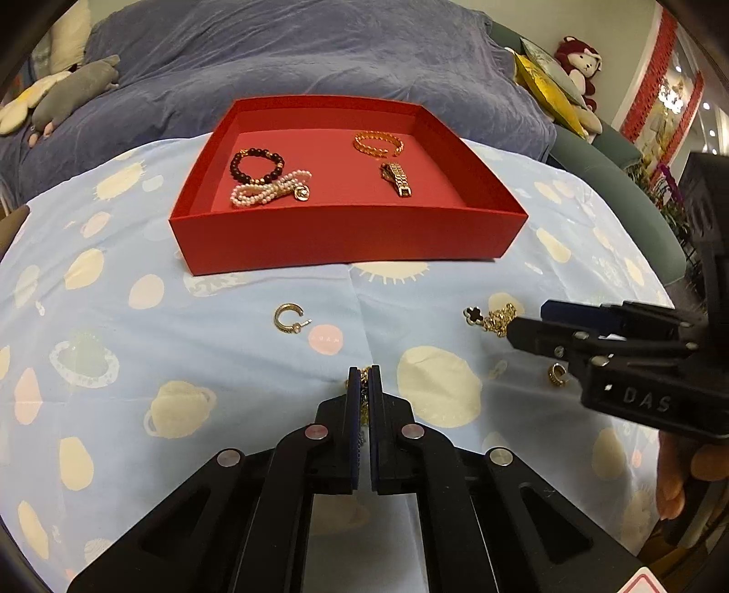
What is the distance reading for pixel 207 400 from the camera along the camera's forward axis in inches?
4.81

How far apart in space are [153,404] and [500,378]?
0.203 meters

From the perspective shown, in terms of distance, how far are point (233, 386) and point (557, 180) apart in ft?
1.889

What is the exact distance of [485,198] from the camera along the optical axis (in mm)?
224

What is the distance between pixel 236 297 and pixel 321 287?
0.176 ft

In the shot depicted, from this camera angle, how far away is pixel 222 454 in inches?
2.52

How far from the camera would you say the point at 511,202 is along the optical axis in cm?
19.2

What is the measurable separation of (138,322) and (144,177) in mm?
193

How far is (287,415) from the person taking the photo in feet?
0.420

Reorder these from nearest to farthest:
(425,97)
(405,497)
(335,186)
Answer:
(405,497) → (335,186) → (425,97)

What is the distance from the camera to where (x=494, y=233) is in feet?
0.617

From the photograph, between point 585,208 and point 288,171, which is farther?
point 585,208

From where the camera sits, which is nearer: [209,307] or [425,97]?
[209,307]

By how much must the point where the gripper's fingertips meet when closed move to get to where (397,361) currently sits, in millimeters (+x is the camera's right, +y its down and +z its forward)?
(18, -5, 25)

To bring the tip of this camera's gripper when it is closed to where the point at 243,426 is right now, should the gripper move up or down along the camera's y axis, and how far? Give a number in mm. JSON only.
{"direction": "down", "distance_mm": 23}

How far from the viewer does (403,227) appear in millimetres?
168

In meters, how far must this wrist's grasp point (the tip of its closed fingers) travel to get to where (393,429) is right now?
0.049

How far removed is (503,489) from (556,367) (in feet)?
0.524

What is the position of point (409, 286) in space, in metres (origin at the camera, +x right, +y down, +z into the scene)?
(0.029, -0.013, 0.186)

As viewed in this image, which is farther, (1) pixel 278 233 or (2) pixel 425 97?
(2) pixel 425 97

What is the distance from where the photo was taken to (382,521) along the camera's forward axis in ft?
0.342

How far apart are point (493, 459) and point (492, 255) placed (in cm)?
18.3

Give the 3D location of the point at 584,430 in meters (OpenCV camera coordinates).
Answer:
(0.160, 0.090, 0.146)

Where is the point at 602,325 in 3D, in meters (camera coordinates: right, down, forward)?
(0.146, 0.011, 0.130)

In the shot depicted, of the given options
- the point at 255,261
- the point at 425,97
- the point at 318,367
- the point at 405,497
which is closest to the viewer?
the point at 405,497

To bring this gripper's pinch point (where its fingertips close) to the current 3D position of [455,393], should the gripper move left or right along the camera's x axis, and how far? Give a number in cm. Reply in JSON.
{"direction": "right", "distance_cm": 5.1}

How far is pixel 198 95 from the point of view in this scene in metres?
0.479
